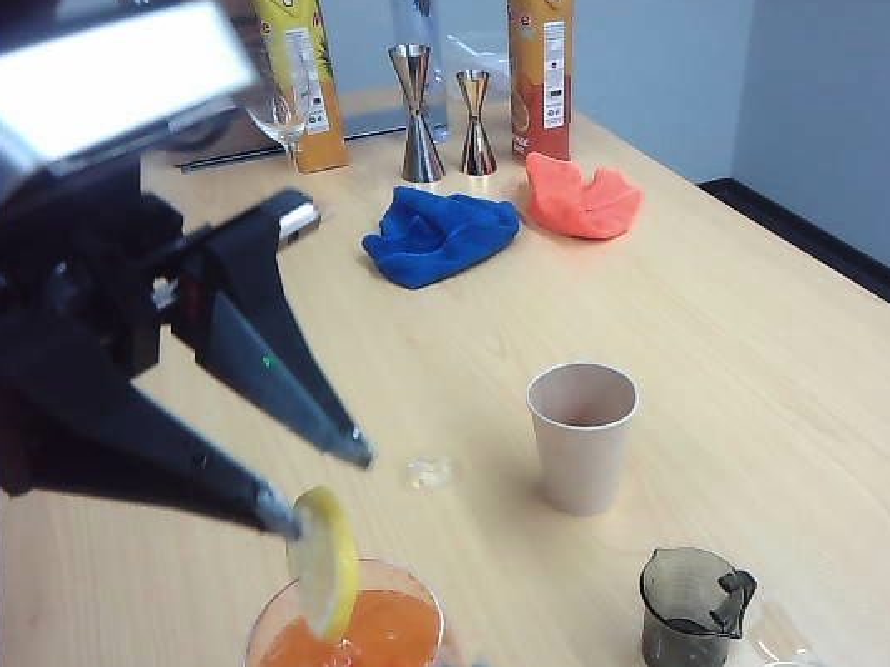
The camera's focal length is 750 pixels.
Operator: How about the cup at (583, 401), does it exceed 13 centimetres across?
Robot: no
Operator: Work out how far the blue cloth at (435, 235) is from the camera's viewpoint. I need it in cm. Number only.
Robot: 84.9
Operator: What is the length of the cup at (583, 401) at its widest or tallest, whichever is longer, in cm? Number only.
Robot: 10.9
